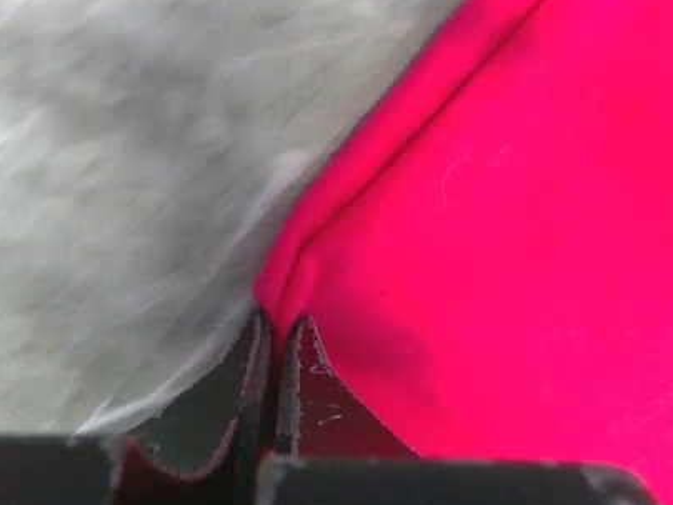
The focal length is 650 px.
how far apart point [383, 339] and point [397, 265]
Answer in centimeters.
Approx. 1.9 centimeters
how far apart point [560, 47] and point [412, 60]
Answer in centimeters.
Approx. 3.4 centimeters
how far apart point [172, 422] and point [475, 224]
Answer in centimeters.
Approx. 9.3 centimeters
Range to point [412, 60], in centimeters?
Approx. 13.7 centimeters
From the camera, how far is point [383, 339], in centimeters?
Approx. 15.8 centimeters
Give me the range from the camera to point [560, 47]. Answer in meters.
Approx. 0.143 meters
